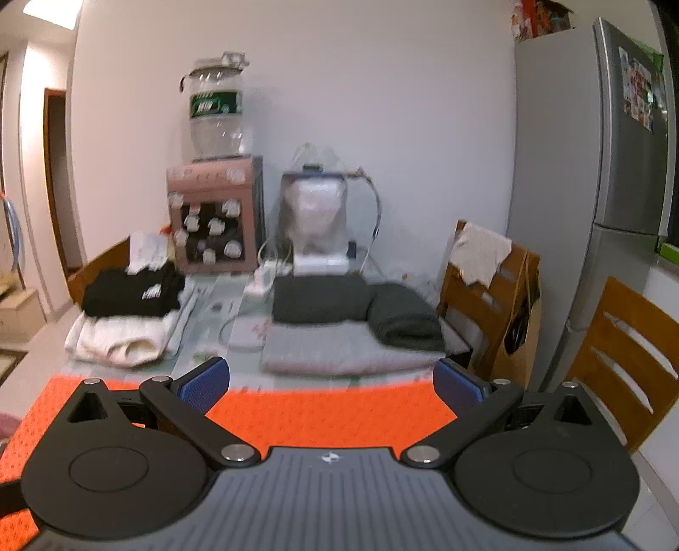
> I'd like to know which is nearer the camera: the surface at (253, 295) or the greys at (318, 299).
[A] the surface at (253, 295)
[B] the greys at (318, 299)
B
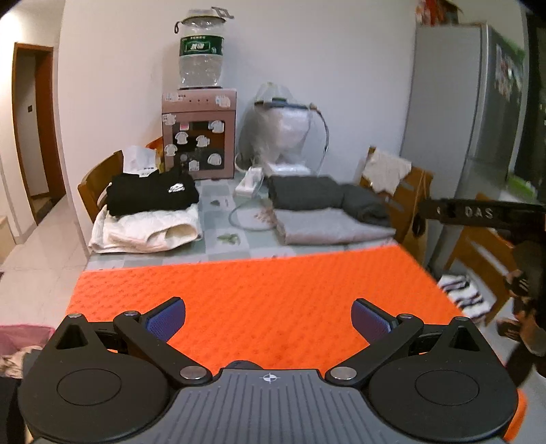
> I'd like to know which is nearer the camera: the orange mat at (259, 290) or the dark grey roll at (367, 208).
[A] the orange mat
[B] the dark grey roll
A
